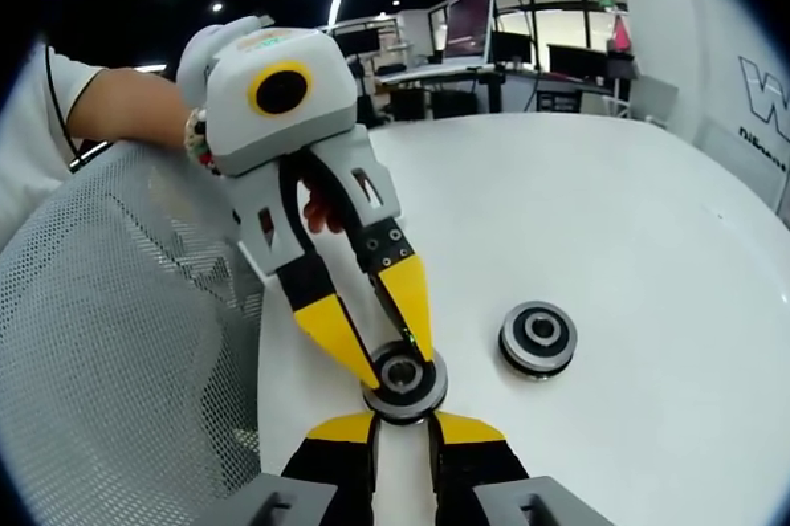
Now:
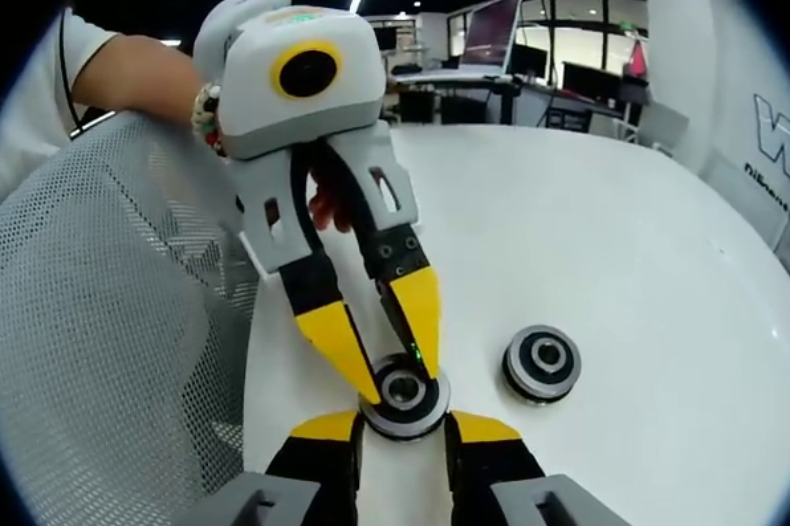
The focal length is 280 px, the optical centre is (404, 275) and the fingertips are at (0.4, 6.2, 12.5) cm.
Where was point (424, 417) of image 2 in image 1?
[423, 398]
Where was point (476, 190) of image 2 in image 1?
[466, 179]
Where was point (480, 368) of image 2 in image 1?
[477, 346]
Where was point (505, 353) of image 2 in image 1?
[501, 329]
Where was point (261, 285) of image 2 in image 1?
[266, 290]
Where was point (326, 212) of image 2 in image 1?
[320, 216]
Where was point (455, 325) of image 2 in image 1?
[450, 308]
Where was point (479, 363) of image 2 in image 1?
[476, 341]
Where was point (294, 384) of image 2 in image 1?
[303, 379]
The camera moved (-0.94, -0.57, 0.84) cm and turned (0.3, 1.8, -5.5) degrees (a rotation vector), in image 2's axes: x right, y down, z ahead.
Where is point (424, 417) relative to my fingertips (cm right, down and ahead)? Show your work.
Same point in image 1: (423, 398)
Lens distortion: small
With the camera's turn undone = (423, 398) rotated by (-0.3, -1.8, 5.5) degrees = (402, 400)
Parallax in x = 402 - 424 = -22 px
Pixels from centre = 402 - 404 = -2 px
Depth = (focal length * move right - pixels from centre * move ahead) / parallax = (280 * (-0.94) - (-2) * 0.84) / (-22) = (-263.2 - (-1.68)) / (-22) = -261.52 / (-22) = 11.9 cm
Right of the camera: about 0.9 cm
Down from the camera: about 6.7 cm
From the fingertips = (right, down, depth) - fingertips = (0.9, 6.7, 11.9) - (0.4, 6.2, 12.5) = (0.5, 0.5, -0.6) cm
Would the fingertips close on that exact spot? yes
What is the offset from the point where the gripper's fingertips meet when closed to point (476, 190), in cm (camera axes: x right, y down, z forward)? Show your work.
Same point in image 1: (466, 179)
Lens distortion: small
With the camera's turn undone = (466, 179) rotated by (-0.3, -1.8, 5.5) degrees = (465, 187)
Parallax in x = 465 - 476 = -11 px
Pixels from centre = 465 - 404 = 61 px
Depth = (focal length * move right - pixels from centre * move ahead) / parallax = (280 * (-0.94) - 61 * 0.84) / (-11) = (-263.2 - 51.24) / (-11) = -314.44 / (-11) = 28.6 cm
Right of the camera: about 7.7 cm
Down from the camera: about -9.2 cm
From the fingertips = (right, down, depth) - fingertips = (7.7, -9.2, 28.6) - (0.4, 6.2, 12.5) = (7.3, -15.4, 16.1) cm
Would the fingertips close on that exact spot? no
